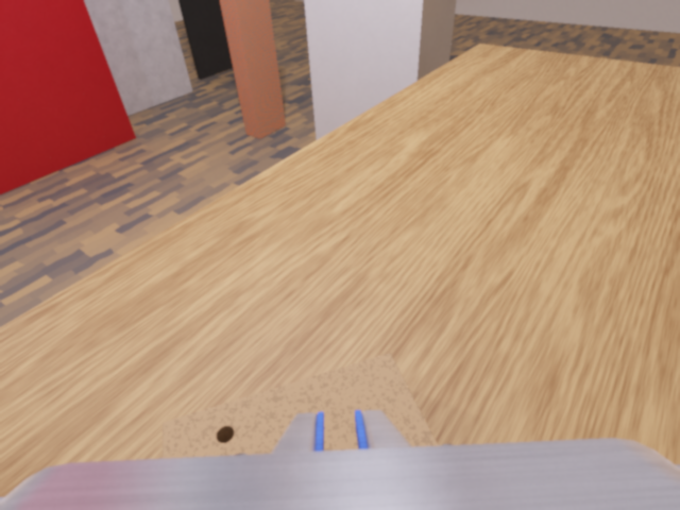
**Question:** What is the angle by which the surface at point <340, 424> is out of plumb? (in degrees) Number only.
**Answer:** 90

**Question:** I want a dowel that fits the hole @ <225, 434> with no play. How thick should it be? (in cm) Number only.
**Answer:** 1.2

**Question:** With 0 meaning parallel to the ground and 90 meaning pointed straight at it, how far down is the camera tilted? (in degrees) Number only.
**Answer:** 40

